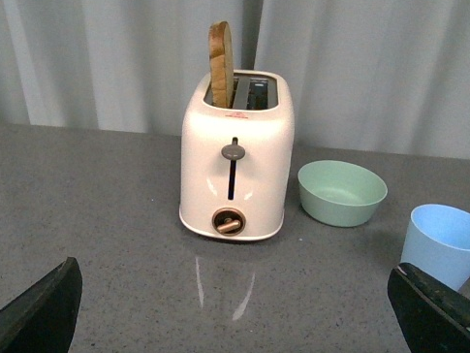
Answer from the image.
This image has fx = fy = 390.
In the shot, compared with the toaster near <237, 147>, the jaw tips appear lower.
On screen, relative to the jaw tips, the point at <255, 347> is lower.
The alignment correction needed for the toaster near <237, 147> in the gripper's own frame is 3.2 centimeters right and 8.6 centimeters down.
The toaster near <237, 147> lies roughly 29.6 centimeters from the fingertips.
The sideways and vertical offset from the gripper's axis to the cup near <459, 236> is 27.8 centimeters right and 18.0 centimeters down.
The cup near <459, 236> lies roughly 42.1 centimeters from the fingertips.
